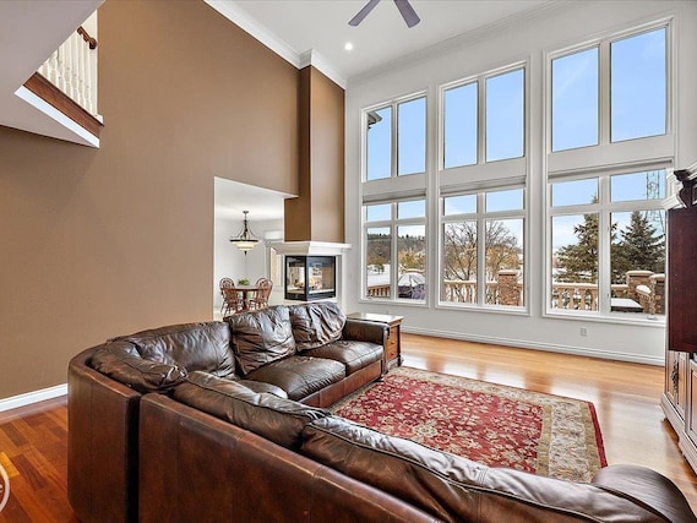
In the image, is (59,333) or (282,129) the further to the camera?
(282,129)

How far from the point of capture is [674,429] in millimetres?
2892

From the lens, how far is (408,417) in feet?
10.1

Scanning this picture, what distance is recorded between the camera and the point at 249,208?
8.17m

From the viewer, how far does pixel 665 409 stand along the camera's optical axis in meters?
3.12

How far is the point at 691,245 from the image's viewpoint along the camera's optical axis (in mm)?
2595

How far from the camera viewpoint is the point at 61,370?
3.43 meters

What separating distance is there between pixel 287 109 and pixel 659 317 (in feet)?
21.2

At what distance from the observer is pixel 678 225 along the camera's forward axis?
2624mm

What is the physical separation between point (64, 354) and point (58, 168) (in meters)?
1.90

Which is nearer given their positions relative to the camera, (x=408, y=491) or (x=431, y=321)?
(x=408, y=491)

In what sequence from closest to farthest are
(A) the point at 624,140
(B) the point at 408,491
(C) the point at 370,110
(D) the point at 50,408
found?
1. (B) the point at 408,491
2. (D) the point at 50,408
3. (A) the point at 624,140
4. (C) the point at 370,110

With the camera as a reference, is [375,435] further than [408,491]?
Yes

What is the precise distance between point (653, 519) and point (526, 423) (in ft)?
8.67

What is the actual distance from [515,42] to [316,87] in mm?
3396

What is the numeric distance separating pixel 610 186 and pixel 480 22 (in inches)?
128

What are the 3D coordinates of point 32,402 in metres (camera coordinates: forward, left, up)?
(3.21, 3.06, -1.36)

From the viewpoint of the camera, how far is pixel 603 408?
3.40 metres

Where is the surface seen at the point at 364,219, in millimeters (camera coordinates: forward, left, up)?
(7363, -320, 878)

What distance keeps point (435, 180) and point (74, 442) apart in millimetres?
6089

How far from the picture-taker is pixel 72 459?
171cm

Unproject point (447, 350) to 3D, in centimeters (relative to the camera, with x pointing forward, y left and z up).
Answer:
(533, -148, -135)

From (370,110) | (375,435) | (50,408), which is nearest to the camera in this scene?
(375,435)
